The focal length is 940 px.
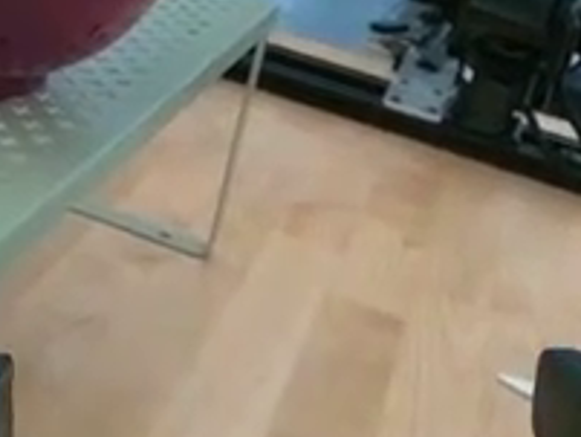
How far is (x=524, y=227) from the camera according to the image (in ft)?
2.292

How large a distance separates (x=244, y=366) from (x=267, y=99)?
36.9cm

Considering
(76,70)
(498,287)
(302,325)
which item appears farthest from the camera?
(498,287)

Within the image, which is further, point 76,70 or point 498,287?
point 498,287

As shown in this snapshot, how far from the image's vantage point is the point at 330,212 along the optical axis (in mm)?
638

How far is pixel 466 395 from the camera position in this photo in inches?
19.54

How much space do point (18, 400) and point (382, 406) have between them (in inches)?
6.97

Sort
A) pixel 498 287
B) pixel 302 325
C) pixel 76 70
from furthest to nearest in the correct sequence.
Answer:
pixel 498 287, pixel 302 325, pixel 76 70

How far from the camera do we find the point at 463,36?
78.5cm

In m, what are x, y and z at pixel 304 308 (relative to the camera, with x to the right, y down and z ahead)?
(0.006, 0.050, 0.528)

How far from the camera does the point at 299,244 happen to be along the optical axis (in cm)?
59.0

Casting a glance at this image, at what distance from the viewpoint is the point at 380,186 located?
69.6 centimetres

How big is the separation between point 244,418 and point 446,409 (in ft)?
0.359

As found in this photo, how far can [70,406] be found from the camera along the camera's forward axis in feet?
1.328

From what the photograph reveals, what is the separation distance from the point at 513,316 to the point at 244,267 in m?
0.166

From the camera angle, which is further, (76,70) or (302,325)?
(302,325)

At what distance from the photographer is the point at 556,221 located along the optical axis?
2.376 feet

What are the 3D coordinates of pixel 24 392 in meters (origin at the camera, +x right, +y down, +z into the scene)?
(-0.119, 0.077, 0.406)

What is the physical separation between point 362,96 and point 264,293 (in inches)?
12.73

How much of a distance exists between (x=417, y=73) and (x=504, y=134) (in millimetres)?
112

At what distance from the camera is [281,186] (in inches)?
25.81

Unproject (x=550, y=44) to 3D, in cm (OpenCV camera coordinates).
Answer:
(20.3, -13.8, 77.1)
